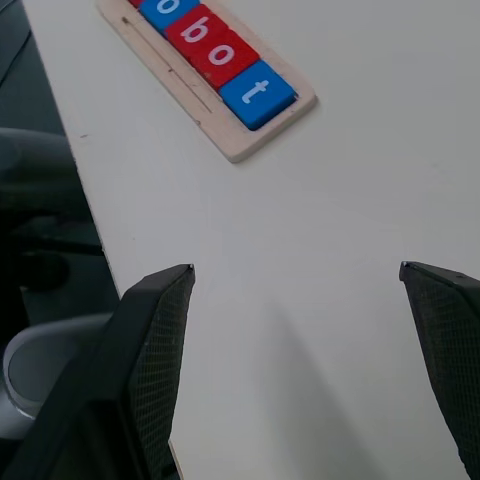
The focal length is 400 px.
Q: With the gripper opened to 4.7 centimetres, will the small blue block at 258,94 fit between the fingers?
A: Yes.
